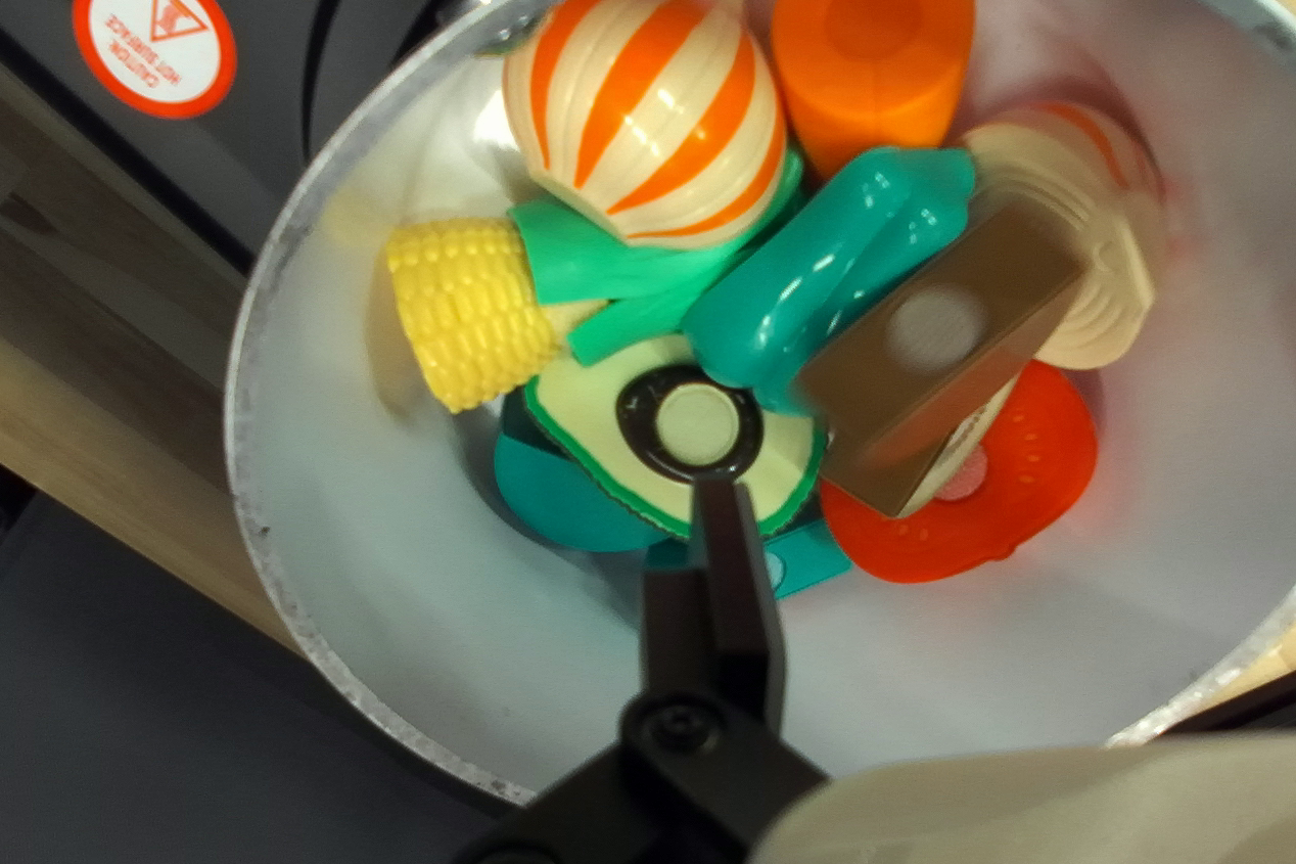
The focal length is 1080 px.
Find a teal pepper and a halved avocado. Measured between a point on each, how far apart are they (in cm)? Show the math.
Teal pepper: pixel (885, 218), depth: about 18.8 cm
Halved avocado: pixel (646, 420), depth: about 23.1 cm
Difference in the image plane: about 5.1 cm
Depth difference = 23.1 - 18.8 = 4.3 cm
Straight-line distance = sqrt(difference in the image plane^2 + depth difference^2) = sqrt(5.1^2 + 4.3^2) = 6.7 cm
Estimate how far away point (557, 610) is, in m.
0.26
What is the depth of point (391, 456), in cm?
22.9
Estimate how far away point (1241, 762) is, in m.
0.08
